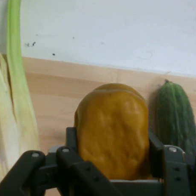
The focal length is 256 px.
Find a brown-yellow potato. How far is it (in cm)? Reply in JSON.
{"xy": [112, 129], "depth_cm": 14.8}
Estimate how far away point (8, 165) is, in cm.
23.5
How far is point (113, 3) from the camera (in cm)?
34.2
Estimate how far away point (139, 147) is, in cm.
14.4
